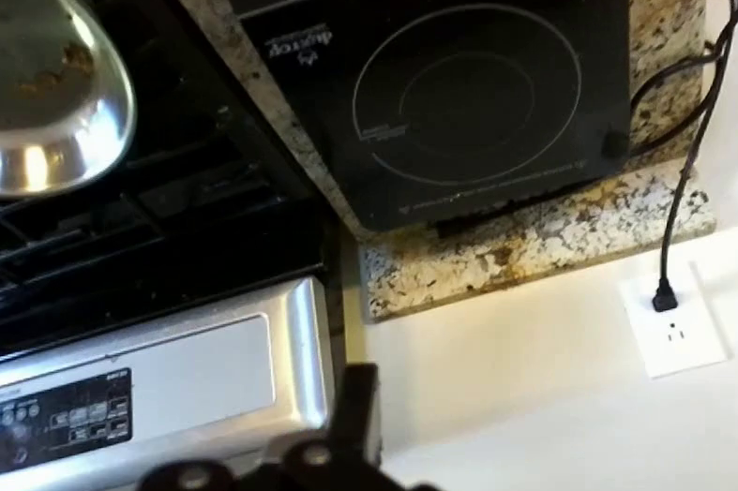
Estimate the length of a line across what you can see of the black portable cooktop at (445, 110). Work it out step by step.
Physical size ~ 29.3 cm
Edge pixels: (296, 113), (628, 108)
Size in the image = sqrt((628 - 296)**2 + (113 - 108)**2) = 332 px
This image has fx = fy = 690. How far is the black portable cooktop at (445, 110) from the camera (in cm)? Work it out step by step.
Depth = focal length * physical size / size in the image = 690 * 29.3 / 332 = 60.9 cm
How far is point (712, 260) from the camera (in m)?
0.776
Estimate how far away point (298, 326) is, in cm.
71.7
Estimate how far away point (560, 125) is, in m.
0.633
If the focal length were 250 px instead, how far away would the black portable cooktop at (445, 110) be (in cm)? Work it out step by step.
Depth = focal length * physical size / size in the image = 250 * 29.3 / 332 = 22.1 cm
